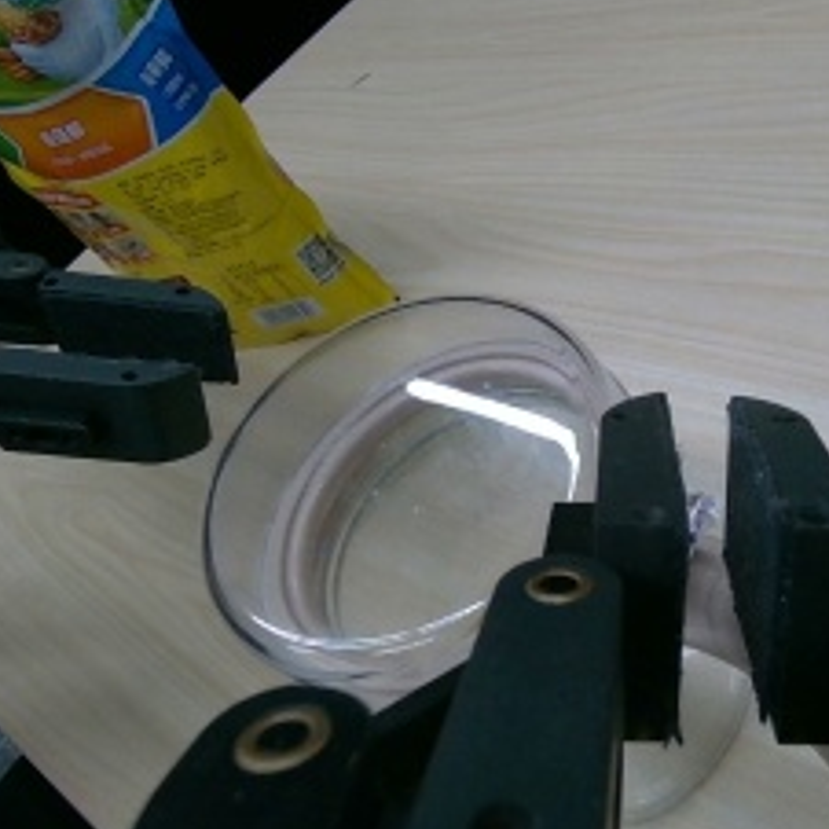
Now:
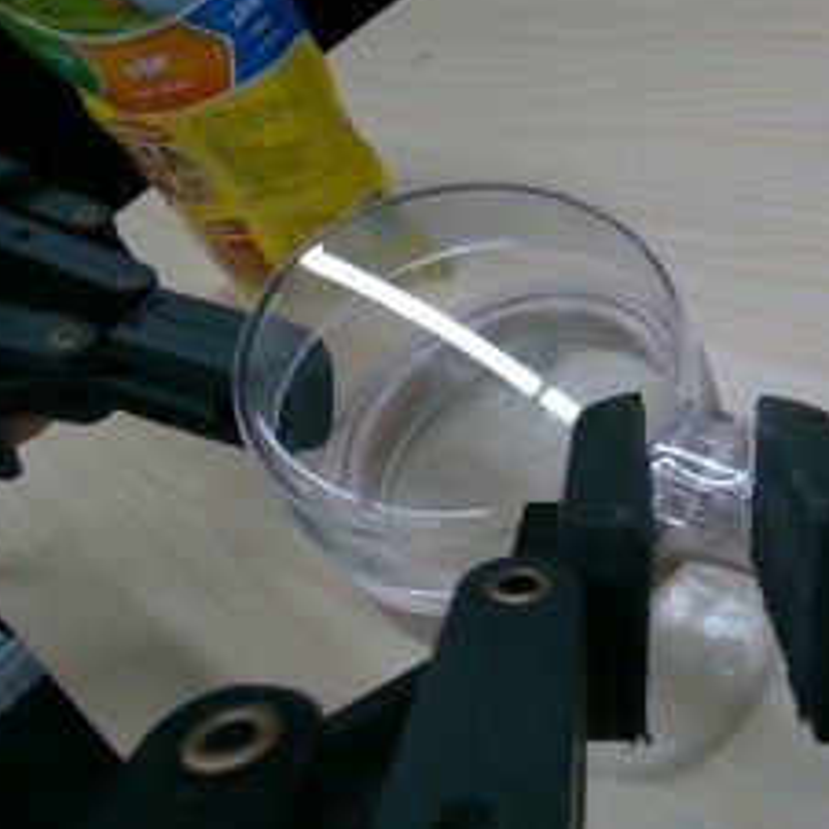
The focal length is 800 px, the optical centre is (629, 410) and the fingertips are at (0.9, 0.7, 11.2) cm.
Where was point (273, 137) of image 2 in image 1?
[202, 193]
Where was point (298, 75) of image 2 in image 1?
[220, 128]
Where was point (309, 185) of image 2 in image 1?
[246, 236]
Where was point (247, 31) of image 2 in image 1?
[161, 90]
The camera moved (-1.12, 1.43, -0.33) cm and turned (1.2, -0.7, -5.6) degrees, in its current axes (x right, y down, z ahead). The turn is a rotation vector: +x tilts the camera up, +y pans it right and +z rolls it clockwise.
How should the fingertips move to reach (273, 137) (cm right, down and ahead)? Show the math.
Same point in image 1: (202, 193)
Lens distortion: small
Corrected for the turn = (202, 193) rotated by (-1.2, 0.7, 5.6) degrees = (239, 173)
Shift in y = 173 - 137 = 36 px
Pixels from centre = 173 - 410 = -237 px
Depth = (focal length × move down - pixels from centre × move ahead) / shift = (800 × 1.43 - (-237) × (-0.33)) / 36 = (1144 - 78.21) / 36 = 1065.79 / 36 = 29.6 cm
Right of the camera = (x - centre x) × depth / focal length = (273 - 629) × 29.6 / 800 = -13.2 cm
Down from the camera = (y - centre y) × depth / focal length = (137 - 410) × 29.6 / 800 = -10.1 cm
Offset = (right, down, depth) - fingertips = (-13.2, -10.1, 29.6) - (0.9, 0.7, 11.2) = (-14.1, -10.8, 18.4) cm
Between the fingers? no
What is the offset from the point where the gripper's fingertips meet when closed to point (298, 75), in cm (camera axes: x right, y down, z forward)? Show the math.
Same point in image 1: (220, 128)
Lens distortion: small
Corrected for the turn = (220, 128) rotated by (-1.2, 0.7, 5.6) degrees = (263, 111)
Shift in y = 111 - 75 = 36 px
Pixels from centre = 111 - 410 = -299 px
Depth = (focal length × move down - pixels from centre × move ahead) / shift = (800 × 1.43 - (-299) × (-0.33)) / 36 = (1144 - 98.67) / 36 = 1045.33 / 36 = 29.0 cm
Right of the camera = (x - centre x) × depth / focal length = (298 - 629) × 29.0 / 800 = -12.0 cm
Down from the camera = (y - centre y) × depth / focal length = (75 - 410) × 29.0 / 800 = -12.1 cm
Offset = (right, down, depth) - fingertips = (-12.0, -12.1, 29.0) - (0.9, 0.7, 11.2) = (-12.9, -12.8, 17.8) cm
Between the fingers? no
